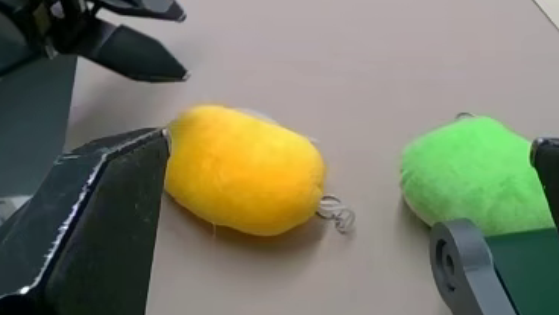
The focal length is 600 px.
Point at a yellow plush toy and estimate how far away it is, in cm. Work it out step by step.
Position in the image: (245, 172)
Edges: (228, 226), (258, 118)
Size in the image = sqrt((258 - 228)^2 + (226 - 118)^2) = 112 px
Actual size ≈ 6.1 cm
Depth = focal length * actual size / size in the image = 600 * 6.1 / 112 = 32.7 cm
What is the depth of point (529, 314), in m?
0.236
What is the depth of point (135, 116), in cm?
38.6
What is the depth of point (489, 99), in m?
0.429
